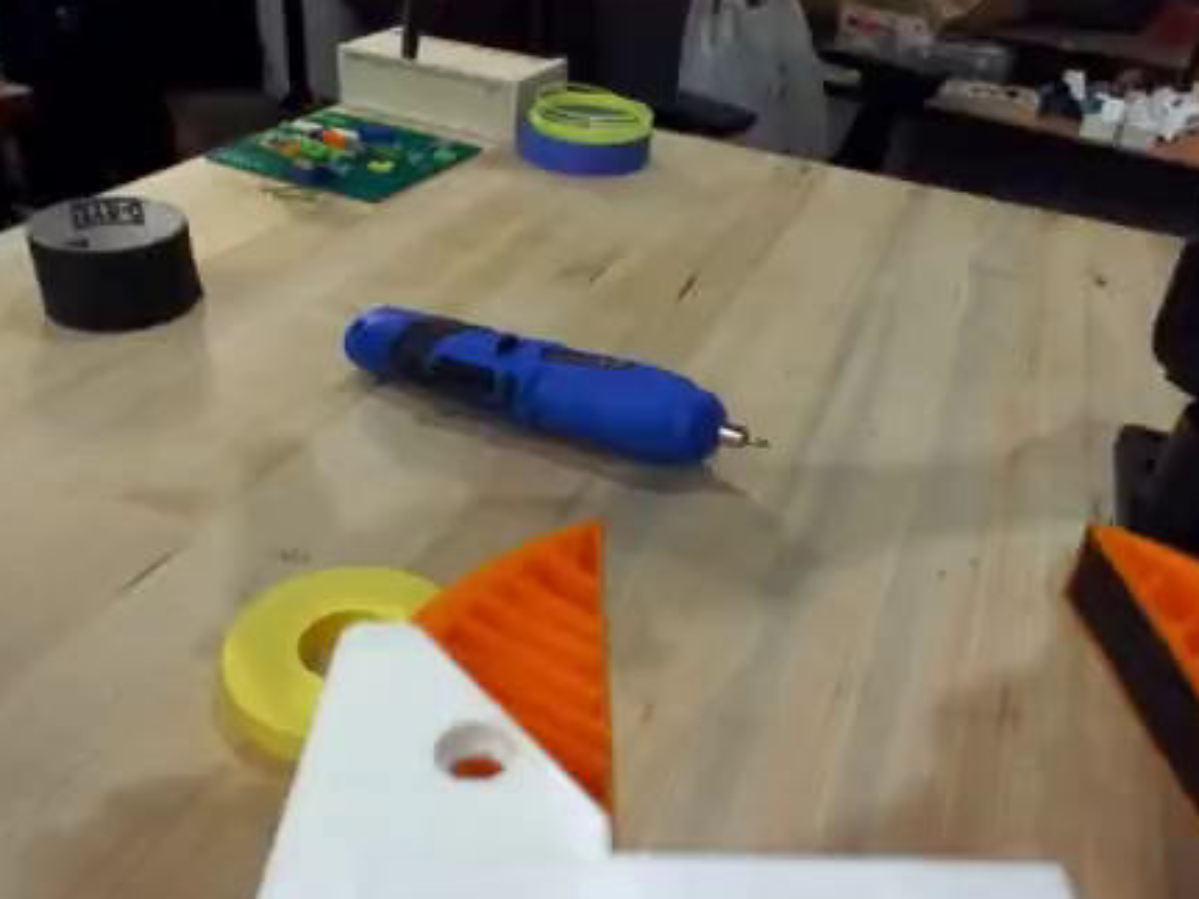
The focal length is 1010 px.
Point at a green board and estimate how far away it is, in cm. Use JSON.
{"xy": [399, 157], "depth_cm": 83.4}
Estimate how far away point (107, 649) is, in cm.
37.8
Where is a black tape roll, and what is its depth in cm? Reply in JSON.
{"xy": [115, 265], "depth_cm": 55.1}
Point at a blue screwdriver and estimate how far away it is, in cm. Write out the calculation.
Location: (607, 404)
Edges: (545, 433), (566, 349)
Size in the image = sqrt((566 - 545)**2 + (433 - 349)**2) = 87 px
Real size ~ 4.3 cm
Distance from the camera = focal length * real size / size in the image = 1010 * 4.3 / 87 = 49.9 cm
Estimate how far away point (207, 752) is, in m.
0.344
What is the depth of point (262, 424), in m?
0.508
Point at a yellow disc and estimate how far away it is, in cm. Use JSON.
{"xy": [293, 619], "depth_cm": 37.6}
